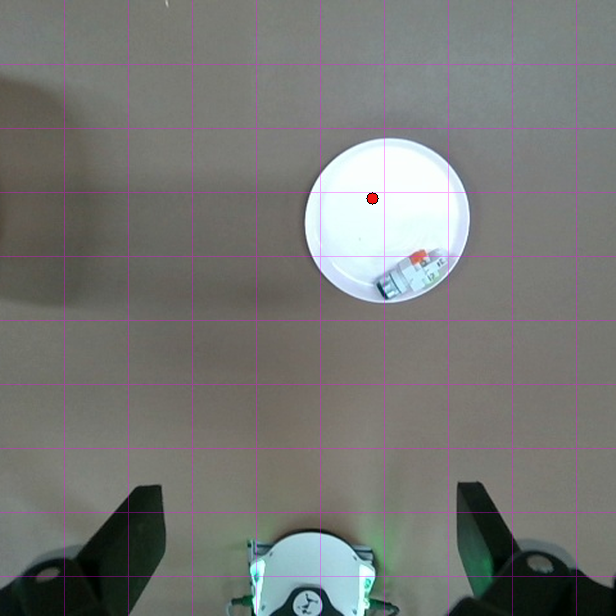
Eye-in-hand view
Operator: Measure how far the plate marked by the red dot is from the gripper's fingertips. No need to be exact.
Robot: 44 cm
